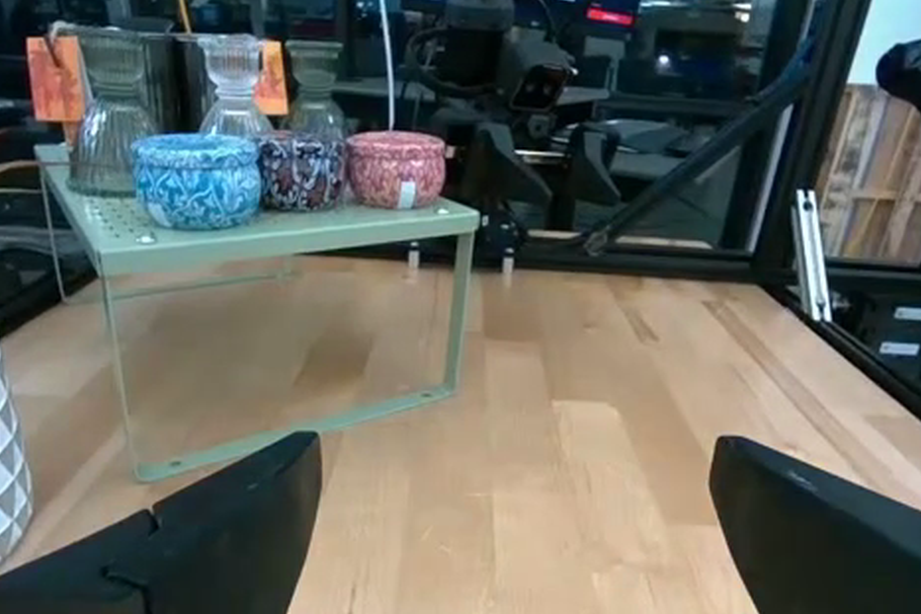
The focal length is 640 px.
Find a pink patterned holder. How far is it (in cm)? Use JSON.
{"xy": [394, 156], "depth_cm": 37.8}
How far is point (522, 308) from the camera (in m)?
0.631
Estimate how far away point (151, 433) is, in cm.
39.7
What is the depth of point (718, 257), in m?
0.759
